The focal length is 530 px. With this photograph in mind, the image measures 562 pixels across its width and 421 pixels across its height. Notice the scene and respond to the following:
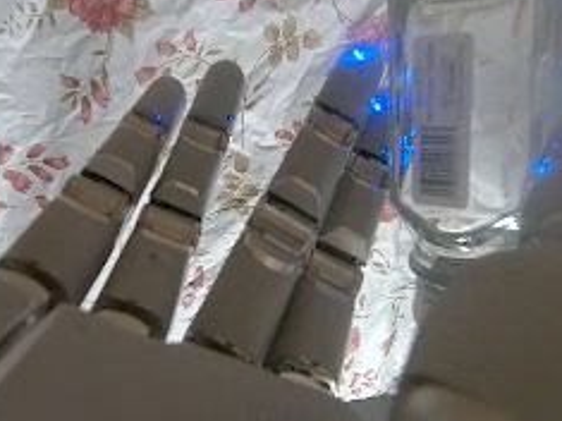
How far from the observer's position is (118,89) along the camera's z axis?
489 millimetres

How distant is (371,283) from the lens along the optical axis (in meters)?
0.763

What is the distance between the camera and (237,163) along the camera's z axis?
23.16 inches

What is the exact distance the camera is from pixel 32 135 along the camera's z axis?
0.488m

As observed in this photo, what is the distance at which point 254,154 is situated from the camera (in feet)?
1.944

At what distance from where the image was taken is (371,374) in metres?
0.859
